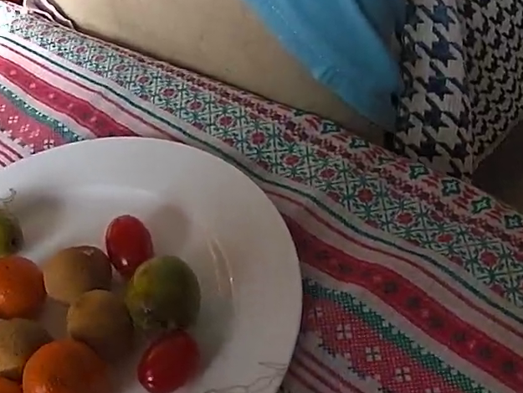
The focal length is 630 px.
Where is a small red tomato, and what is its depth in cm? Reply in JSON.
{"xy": [170, 361], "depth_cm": 23.0}
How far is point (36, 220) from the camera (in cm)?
30.3
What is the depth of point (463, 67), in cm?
33.9
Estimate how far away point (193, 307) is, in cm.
24.3
